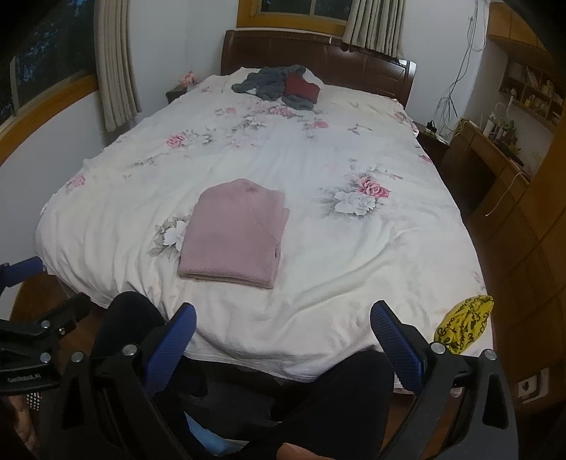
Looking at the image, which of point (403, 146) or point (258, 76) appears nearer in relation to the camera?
point (403, 146)

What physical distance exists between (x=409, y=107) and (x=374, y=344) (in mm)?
2168

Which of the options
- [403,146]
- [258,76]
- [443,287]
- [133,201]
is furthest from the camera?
[258,76]

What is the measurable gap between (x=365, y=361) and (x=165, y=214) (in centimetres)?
59.0

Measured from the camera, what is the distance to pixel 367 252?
0.515 meters

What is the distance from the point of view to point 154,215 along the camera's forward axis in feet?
1.705

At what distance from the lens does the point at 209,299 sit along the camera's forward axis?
42.2 centimetres

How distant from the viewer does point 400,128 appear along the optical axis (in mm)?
1194

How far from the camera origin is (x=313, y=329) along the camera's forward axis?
1.325 feet

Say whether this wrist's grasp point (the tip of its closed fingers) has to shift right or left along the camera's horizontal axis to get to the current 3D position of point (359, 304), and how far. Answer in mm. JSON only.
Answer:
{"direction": "right", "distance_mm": 160}

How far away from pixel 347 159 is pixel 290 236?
1.606 ft

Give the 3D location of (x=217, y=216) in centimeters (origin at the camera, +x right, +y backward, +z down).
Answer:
(-15.6, -48.3, -5.6)

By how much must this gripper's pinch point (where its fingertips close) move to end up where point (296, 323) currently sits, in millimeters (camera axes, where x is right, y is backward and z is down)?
(23, -279, 128)

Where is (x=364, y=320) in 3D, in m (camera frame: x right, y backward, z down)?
(0.168, -0.410, 0.167)

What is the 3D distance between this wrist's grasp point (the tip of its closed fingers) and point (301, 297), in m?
0.319

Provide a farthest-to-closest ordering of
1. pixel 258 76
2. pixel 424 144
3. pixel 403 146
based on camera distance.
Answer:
pixel 424 144, pixel 258 76, pixel 403 146

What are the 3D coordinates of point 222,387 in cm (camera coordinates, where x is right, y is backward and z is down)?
(-24.2, -68.2, 57.9)

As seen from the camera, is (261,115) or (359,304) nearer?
(359,304)

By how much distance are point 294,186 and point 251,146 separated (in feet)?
1.026

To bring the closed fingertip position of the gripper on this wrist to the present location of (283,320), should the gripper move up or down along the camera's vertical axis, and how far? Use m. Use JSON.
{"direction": "down", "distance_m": 0.121}

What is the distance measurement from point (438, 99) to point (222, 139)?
2.126 m

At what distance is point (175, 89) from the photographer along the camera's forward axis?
1.545 m

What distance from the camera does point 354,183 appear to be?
2.306 feet

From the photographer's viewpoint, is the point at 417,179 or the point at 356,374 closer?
the point at 356,374

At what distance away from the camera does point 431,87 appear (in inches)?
52.25

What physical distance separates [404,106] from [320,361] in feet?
7.031

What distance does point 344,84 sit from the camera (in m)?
1.507
